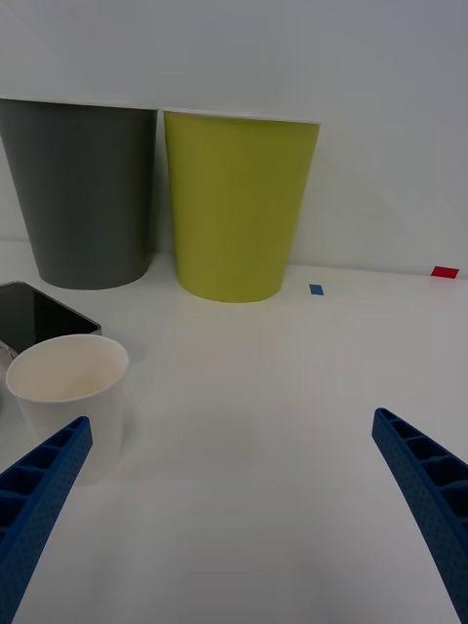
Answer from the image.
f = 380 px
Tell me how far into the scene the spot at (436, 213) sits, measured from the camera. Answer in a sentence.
The distance from the camera to the spot at (436, 213) comes out to 61.8 centimeters.
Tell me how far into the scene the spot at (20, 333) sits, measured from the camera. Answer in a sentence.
The distance from the camera to the spot at (20, 333) comes out to 34.8 centimeters.
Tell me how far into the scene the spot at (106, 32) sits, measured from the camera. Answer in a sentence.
The distance from the camera to the spot at (106, 32) comes out to 53.0 centimeters.
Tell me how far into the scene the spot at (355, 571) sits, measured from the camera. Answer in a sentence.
The distance from the camera to the spot at (355, 571) comes out to 22.2 centimeters.
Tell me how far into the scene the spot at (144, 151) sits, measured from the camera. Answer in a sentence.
The distance from the camera to the spot at (144, 151) comes out to 47.6 centimeters.
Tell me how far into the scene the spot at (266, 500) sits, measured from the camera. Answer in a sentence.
The distance from the camera to the spot at (266, 500) comes out to 25.9 centimeters.
